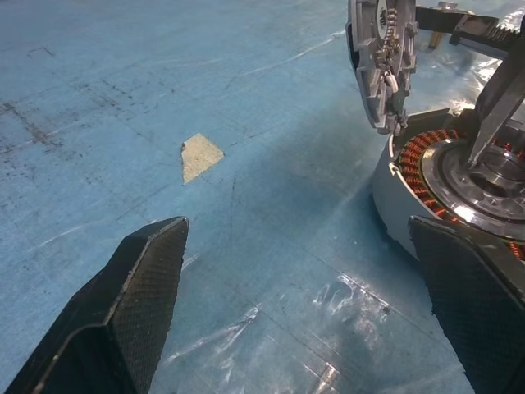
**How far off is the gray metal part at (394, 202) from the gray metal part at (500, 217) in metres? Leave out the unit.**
0.039

